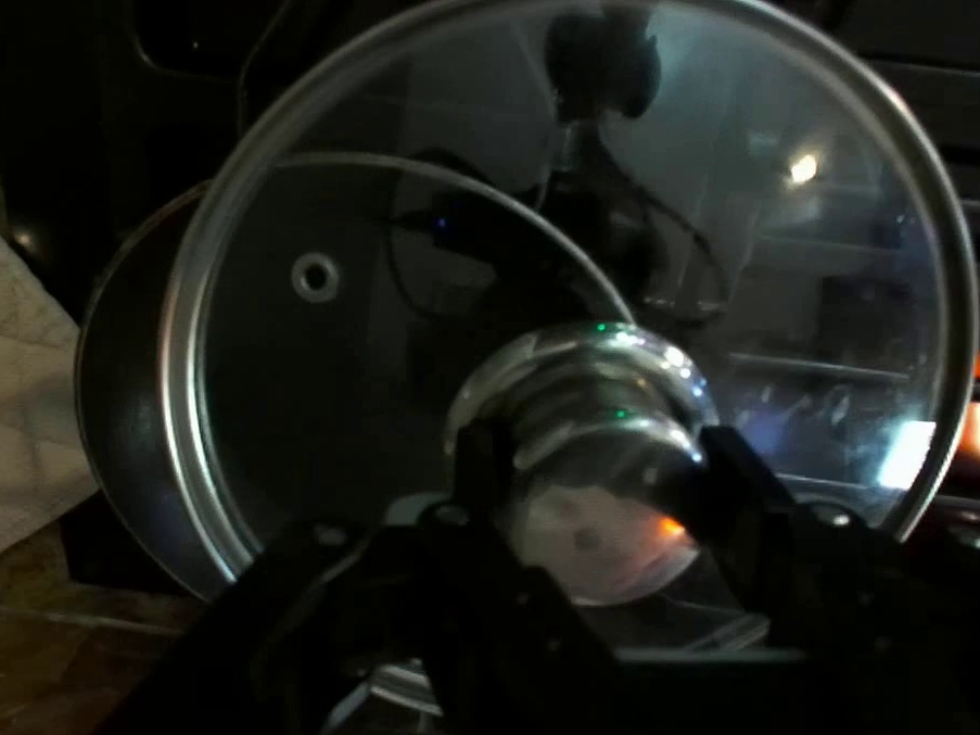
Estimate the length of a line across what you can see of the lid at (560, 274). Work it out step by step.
Real span ≈ 17.6 cm
Edges: (167, 299), (970, 249)
Span in pixels = √((970 - 167)² + (299 - 249)²) = 805 px
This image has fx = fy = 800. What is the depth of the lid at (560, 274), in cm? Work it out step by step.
Distance = focal length · real span / span in pixels = 800 · 17.6 / 805 = 17.5 cm
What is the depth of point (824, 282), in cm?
17.9
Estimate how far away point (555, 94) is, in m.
0.16
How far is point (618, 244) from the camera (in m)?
0.17
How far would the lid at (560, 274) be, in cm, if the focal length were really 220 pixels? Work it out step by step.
Distance = focal length · real span / span in pixels = 220 · 17.6 / 805 = 4.8 cm
